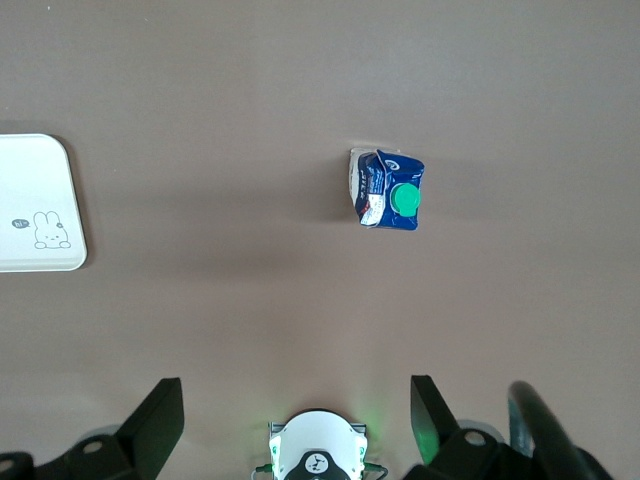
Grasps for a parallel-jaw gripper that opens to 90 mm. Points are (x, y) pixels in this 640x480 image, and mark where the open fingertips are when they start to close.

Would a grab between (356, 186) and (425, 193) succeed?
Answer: Yes

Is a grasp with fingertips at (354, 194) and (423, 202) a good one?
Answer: Yes

